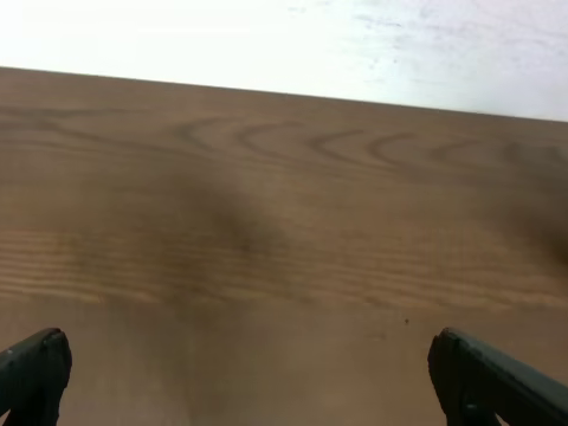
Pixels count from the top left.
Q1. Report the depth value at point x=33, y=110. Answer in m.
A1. About 0.511 m.

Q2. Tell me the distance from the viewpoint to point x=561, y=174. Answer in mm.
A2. About 670 mm.

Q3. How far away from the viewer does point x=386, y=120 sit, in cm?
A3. Maybe 64.8 cm.

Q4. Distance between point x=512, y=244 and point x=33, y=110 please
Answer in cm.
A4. It comes to 70.5 cm.

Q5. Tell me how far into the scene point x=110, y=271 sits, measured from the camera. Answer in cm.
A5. Roughly 42.4 cm.

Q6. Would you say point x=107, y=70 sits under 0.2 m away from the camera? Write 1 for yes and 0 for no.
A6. 0

